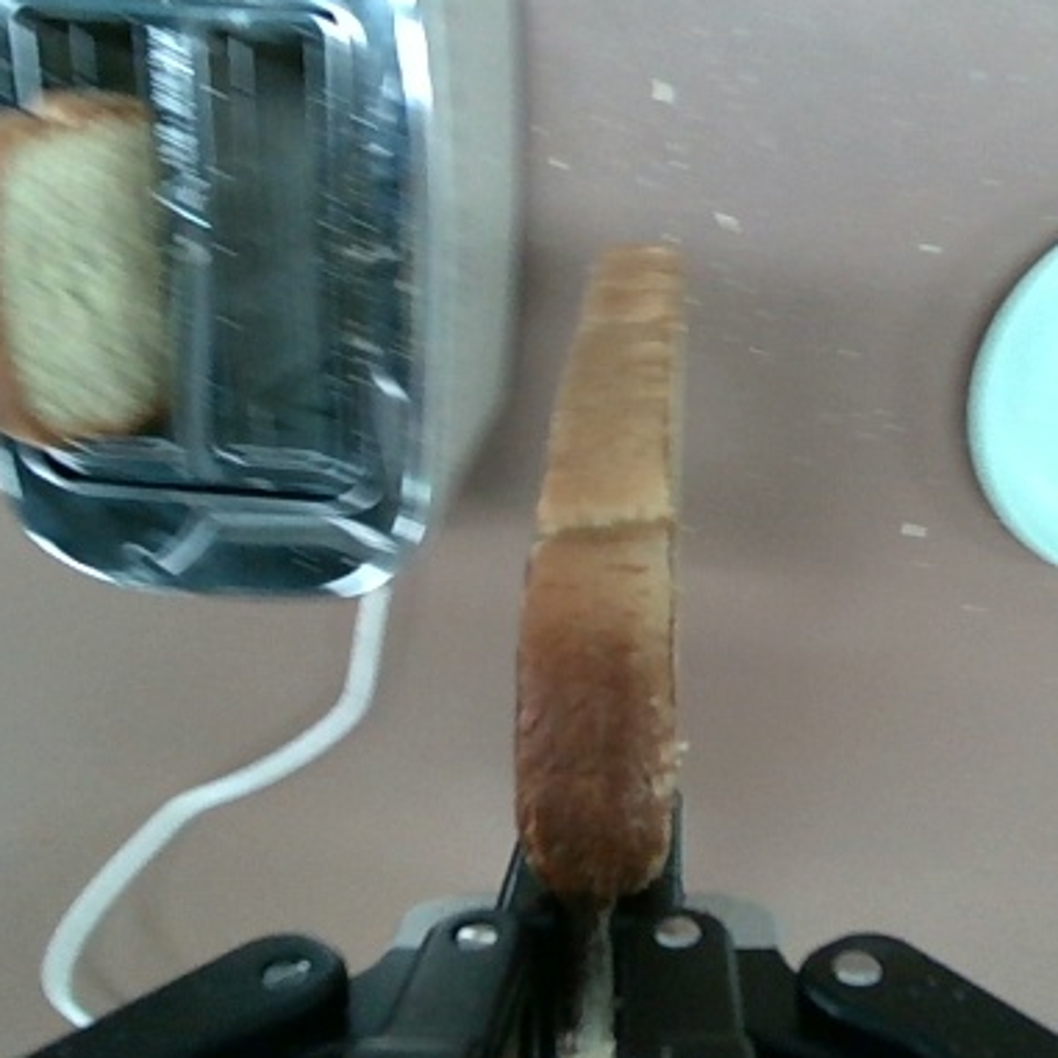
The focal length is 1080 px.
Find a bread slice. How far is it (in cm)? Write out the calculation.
Location: (59, 270)
Edge pixels: (44, 99), (63, 443)
Size in the image = √((63 - 44)² + (443 - 99)²) = 345 px
Physical size ≈ 10.3 cm
Distance from the camera = focal length × physical size / size in the image = 1080 × 10.3 / 345 = 32.2 cm
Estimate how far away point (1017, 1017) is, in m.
0.103
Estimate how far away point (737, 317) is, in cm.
52.7
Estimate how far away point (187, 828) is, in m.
0.636
